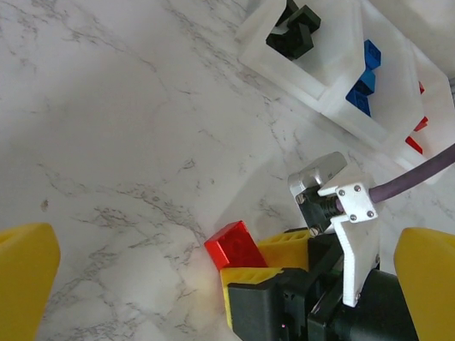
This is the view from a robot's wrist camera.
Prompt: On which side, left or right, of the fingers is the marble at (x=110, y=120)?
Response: Left.

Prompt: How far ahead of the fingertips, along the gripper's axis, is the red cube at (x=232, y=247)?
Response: Around 0.114 metres.

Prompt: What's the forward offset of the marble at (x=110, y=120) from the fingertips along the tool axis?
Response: Around 0.165 metres.

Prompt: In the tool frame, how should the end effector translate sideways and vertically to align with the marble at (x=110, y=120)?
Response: Left: 0.092 metres, then down: 0.044 metres.

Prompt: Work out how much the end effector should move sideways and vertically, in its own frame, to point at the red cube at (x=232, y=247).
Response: Right: 0.005 metres, then down: 0.126 metres.

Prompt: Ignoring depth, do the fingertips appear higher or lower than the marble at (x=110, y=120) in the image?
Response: Lower.

